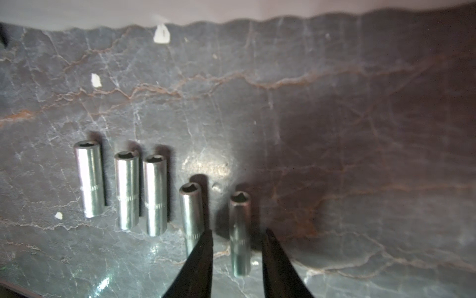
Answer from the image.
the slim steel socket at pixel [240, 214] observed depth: 3.4 in
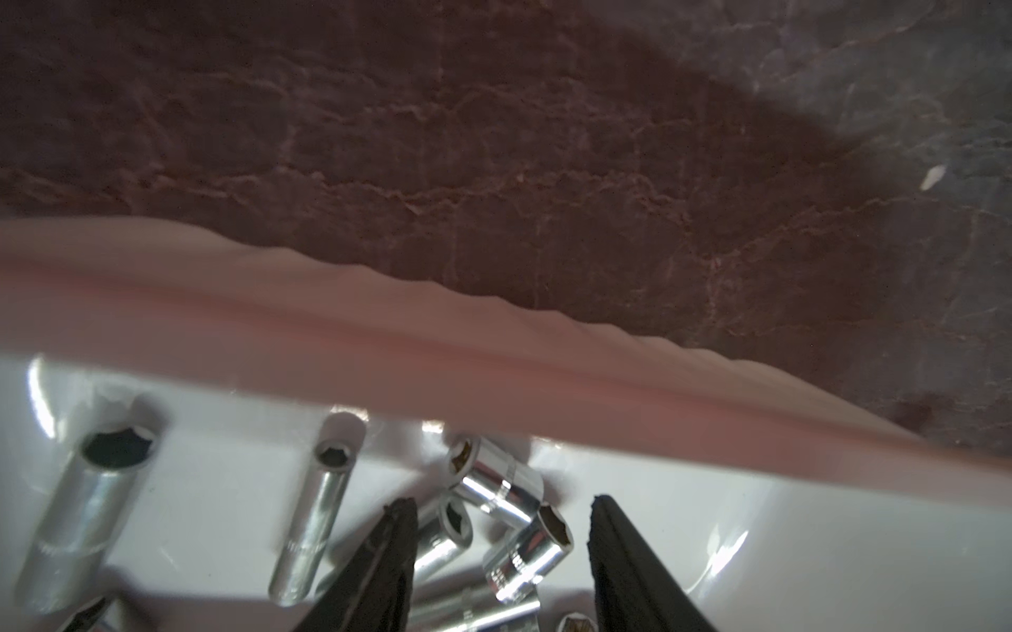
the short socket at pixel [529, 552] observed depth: 4.3 in
